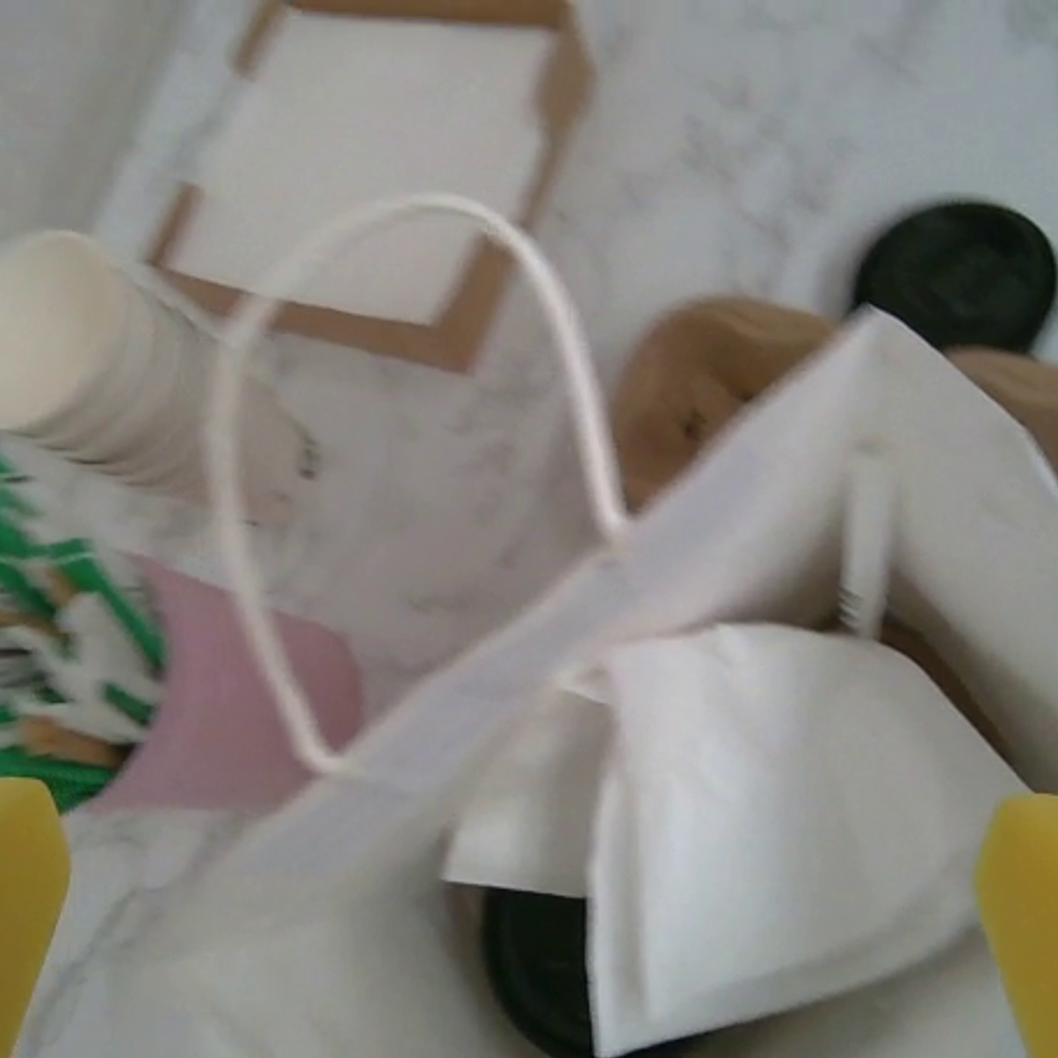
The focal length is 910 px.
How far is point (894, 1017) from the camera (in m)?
0.219
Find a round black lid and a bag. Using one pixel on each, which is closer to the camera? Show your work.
Round black lid: at (966, 267), depth ≈ 40.7 cm
Bag: at (316, 964), depth ≈ 24.2 cm
Comparison: 24.2 < 40.7
Closer: bag
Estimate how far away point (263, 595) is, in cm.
51.9
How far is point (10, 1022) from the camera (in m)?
0.087
